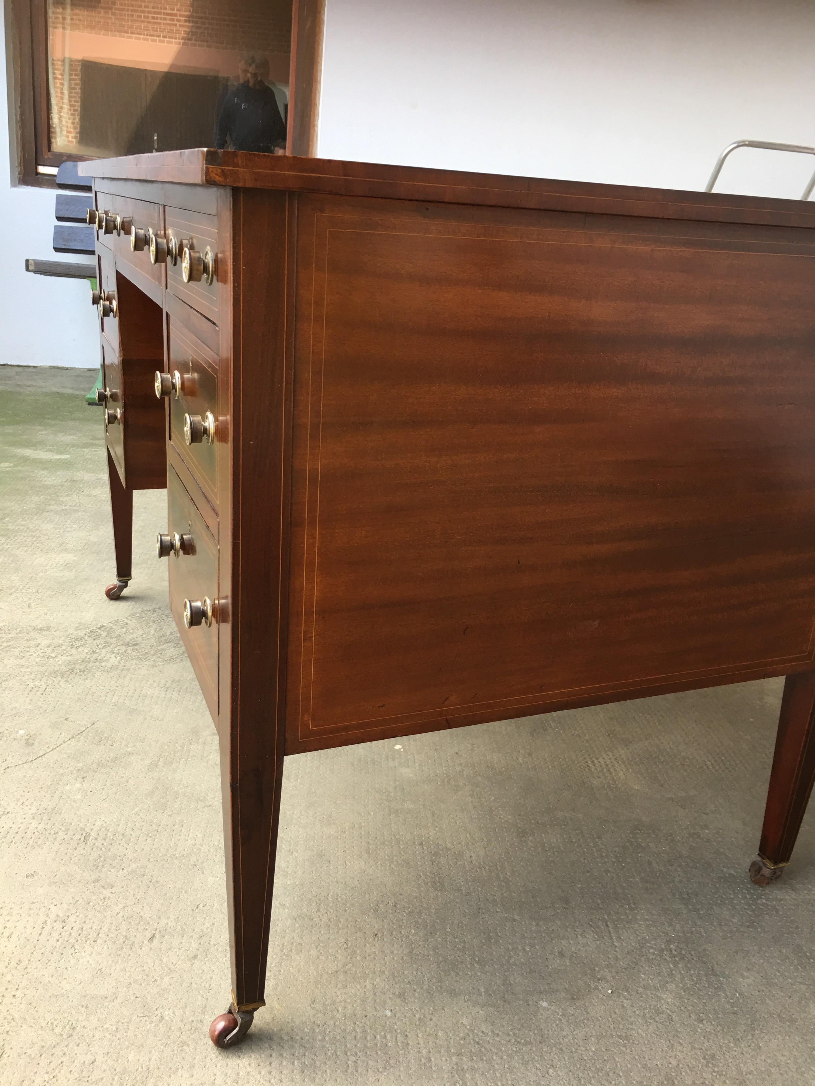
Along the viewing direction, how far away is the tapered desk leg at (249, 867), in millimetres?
1251 mm
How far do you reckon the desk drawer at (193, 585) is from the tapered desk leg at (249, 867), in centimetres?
27.1 cm
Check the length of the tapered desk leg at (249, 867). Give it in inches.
11.6 in
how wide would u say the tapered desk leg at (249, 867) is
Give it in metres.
0.042 m
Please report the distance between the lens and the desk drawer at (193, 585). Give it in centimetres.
132.1 cm
